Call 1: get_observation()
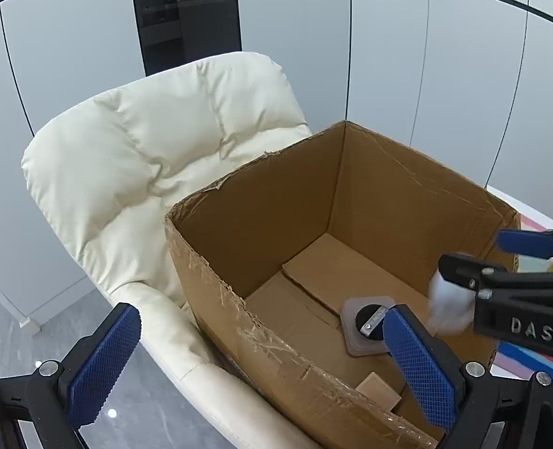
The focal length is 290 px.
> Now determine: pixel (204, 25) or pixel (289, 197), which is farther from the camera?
Pixel (204, 25)
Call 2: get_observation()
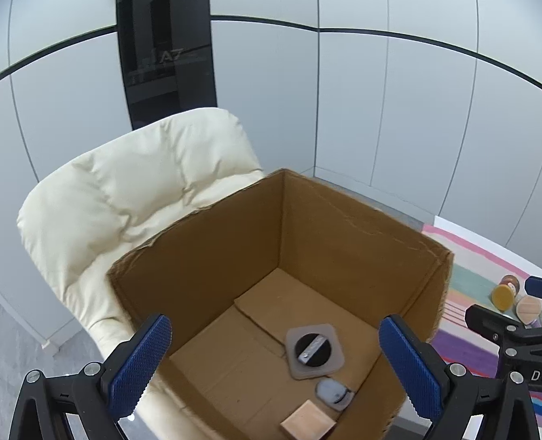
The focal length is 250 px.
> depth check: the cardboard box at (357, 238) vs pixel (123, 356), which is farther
The cardboard box at (357, 238)
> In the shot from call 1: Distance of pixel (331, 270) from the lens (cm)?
46.3 centimetres
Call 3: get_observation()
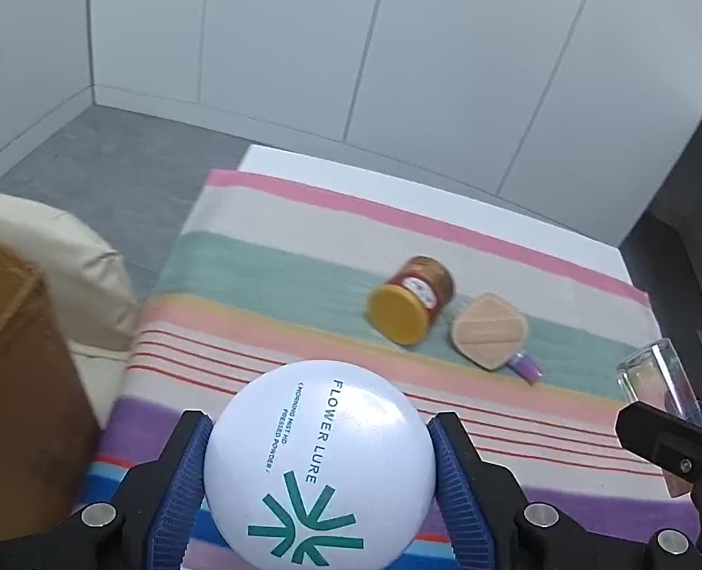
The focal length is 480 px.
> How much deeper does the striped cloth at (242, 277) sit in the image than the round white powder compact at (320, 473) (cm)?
32.8 centimetres
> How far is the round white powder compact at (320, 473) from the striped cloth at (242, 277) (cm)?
34.4 centimetres
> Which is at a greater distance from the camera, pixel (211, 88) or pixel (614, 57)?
Pixel (211, 88)
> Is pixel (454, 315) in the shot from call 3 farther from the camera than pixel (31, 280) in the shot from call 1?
No
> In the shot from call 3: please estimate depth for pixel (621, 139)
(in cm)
109.0 centimetres
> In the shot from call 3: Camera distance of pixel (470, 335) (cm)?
41.6 centimetres
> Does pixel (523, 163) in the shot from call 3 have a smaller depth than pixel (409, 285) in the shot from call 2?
No
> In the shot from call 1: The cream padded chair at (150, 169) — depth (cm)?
41.3 centimetres
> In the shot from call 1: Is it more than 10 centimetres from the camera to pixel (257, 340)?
Yes
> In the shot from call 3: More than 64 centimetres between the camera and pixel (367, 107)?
Yes
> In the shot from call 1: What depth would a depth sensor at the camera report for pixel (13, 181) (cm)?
55.1 centimetres
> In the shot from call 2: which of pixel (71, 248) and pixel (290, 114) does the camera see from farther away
Pixel (290, 114)
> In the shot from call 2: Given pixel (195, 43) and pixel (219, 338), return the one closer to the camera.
Pixel (219, 338)
